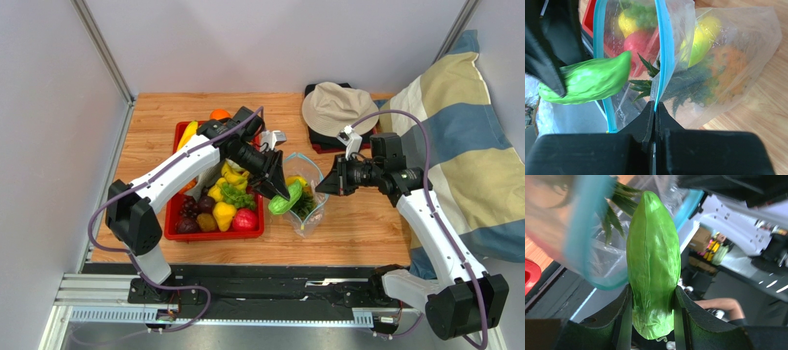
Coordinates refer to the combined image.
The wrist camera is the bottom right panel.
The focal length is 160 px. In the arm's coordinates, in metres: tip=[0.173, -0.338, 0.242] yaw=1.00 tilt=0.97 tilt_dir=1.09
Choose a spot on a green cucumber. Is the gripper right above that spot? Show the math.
Green cucumber: at (653, 250)
Going straight down, the gripper lands at: (529, 215)
Gap right in the picture ≈ -0.004 m
Gap up in the picture ≈ 0.046 m (measured parallel to the ground, though from here the point appears below the landing spot)
Picture right, in the arm's axes = (cos(yaw), sin(yaw)) = (cos(1.00), sin(1.00)) = (0.540, 0.841)
Picture up, in the arm's axes = (-sin(yaw), cos(yaw)) = (-0.841, 0.540)
Move = gap right × picture right + gap up × picture up = -0.004 × (0.540, 0.841) + 0.046 × (-0.841, 0.540) = (-0.041, 0.021) m
Goal = tip + move = (0.173, -0.338) + (-0.041, 0.021) = (0.132, -0.317) m
Length of the move = √((-0.041)² + 0.021²) = 0.046 m
Lined up (within 0.02 m)? 0.046 ≥ 0.02, so no
